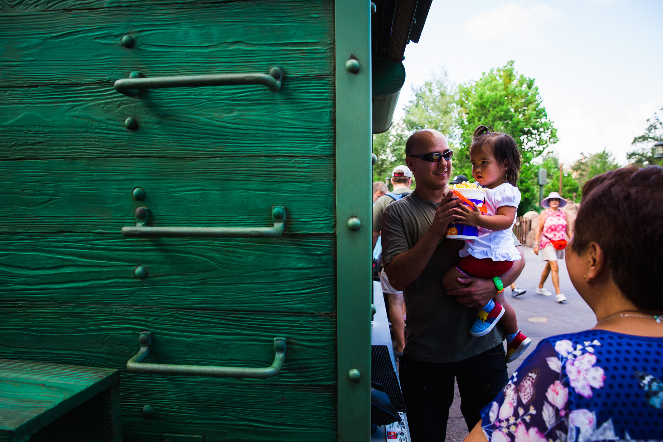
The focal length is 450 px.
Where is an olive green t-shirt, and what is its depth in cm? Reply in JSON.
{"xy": [428, 289], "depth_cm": 151.9}
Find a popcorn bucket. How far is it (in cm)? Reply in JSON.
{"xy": [462, 227], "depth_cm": 143.6}
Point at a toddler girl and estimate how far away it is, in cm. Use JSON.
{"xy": [492, 233], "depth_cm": 149.8}
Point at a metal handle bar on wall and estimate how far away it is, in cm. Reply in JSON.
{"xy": [200, 81], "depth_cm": 88.4}
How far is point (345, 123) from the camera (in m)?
0.90
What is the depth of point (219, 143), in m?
0.92
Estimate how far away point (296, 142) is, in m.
0.91
